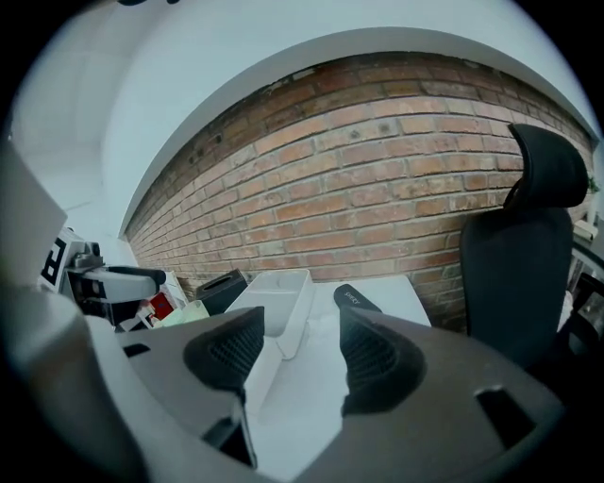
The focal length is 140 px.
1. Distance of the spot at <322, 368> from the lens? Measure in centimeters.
22.4
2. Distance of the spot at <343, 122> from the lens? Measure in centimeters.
31.2
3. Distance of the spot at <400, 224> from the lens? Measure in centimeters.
36.4
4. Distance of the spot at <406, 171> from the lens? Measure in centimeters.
31.1
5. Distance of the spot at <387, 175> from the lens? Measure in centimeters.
33.2
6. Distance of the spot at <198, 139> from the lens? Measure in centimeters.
44.0
